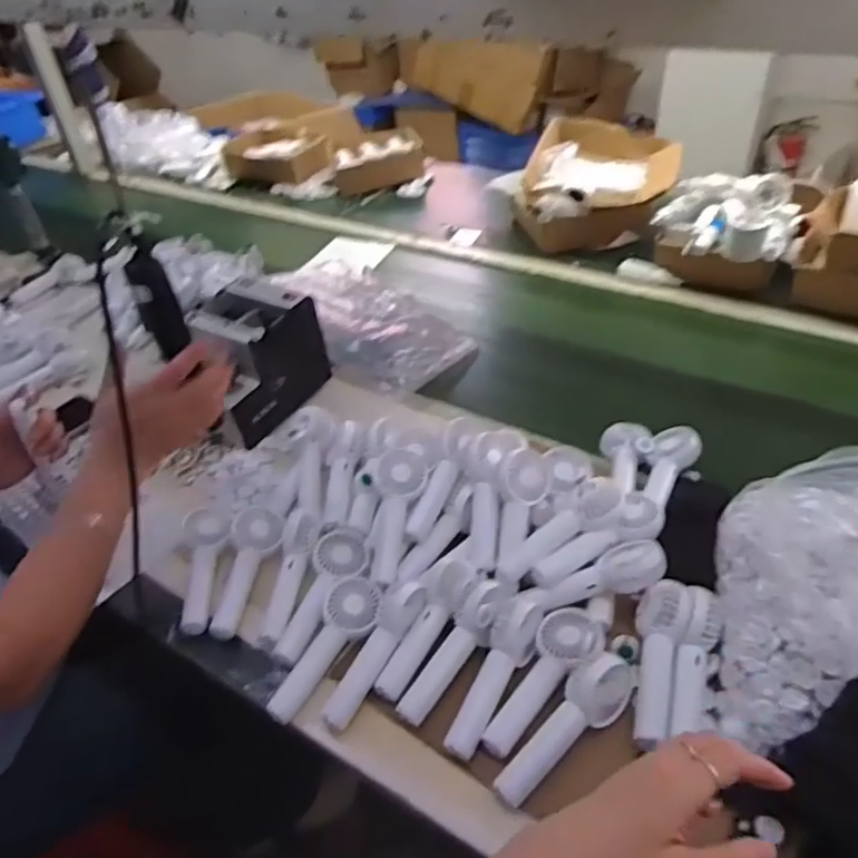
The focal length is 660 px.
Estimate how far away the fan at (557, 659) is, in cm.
57.4
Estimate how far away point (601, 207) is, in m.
1.200
